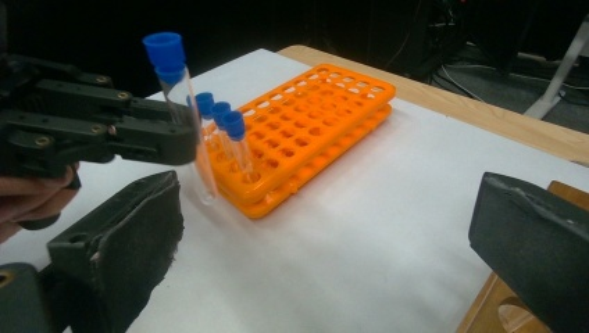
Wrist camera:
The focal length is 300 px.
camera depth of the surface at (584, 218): 0.061 meters.
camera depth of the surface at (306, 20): 1.566 meters.
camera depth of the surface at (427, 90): 0.483 meters.
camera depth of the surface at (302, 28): 1.602 meters.
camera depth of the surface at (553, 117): 1.343 meters.
